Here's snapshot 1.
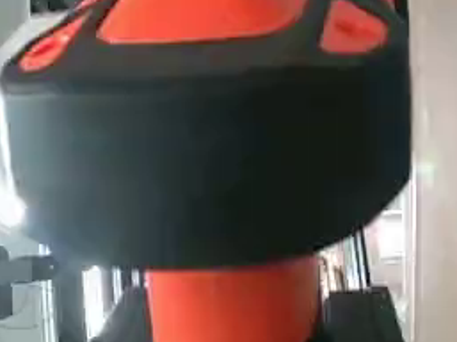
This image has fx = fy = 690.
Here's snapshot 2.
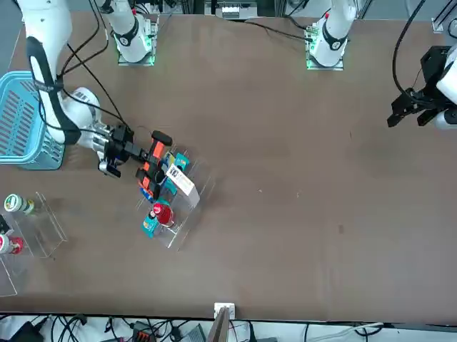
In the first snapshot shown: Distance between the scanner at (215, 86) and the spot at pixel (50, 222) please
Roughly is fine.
About 3 cm
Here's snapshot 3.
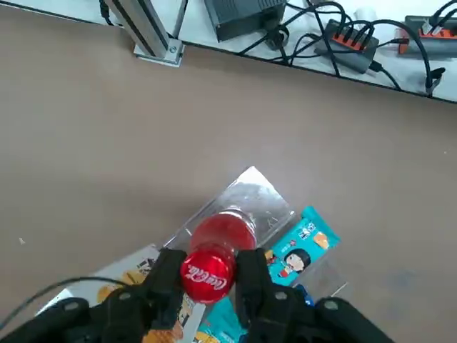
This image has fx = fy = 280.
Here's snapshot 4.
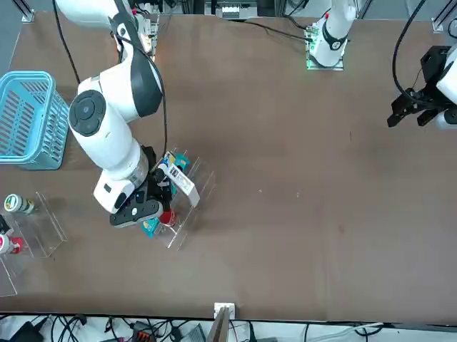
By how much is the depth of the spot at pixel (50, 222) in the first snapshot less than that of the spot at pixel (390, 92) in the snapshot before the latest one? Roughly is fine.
38 cm
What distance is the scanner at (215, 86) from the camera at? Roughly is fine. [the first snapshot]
About 8 cm
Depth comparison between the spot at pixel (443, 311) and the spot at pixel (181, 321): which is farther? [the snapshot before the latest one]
The spot at pixel (443, 311)
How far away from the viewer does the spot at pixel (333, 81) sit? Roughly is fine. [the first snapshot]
About 8 cm
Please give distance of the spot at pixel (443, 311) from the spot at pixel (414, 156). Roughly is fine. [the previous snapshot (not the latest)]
About 25 cm
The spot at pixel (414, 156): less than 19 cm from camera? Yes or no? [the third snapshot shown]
No
